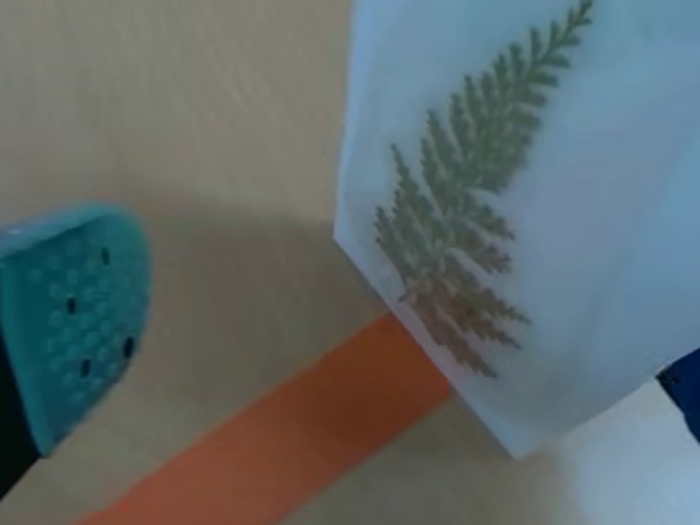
How far from the camera would you say the point at (403, 154) is, in centimetres? -> 10.9
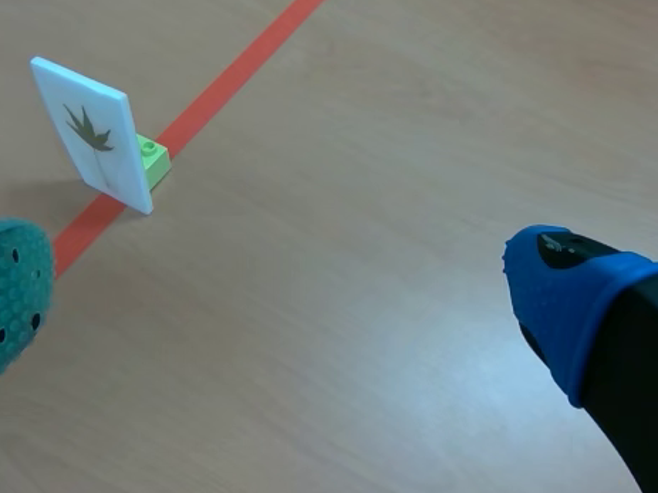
How far from the camera would you say the card at (90, 132) is, in centimetres? -> 30.4
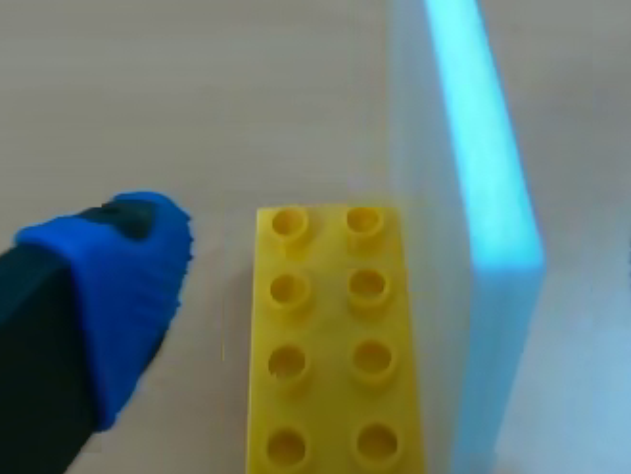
How far from the camera would you say the yellow brick at (332, 359) is, in centimetres? -> 14.4
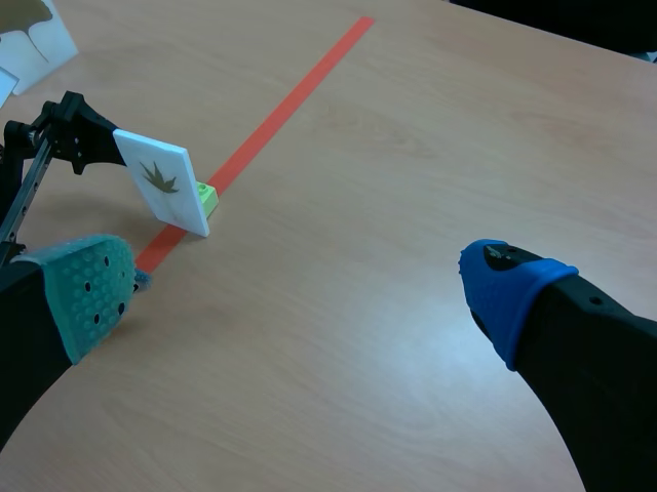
How far from the camera would you say the point at (576, 209) is, in centimetres? -> 38.4
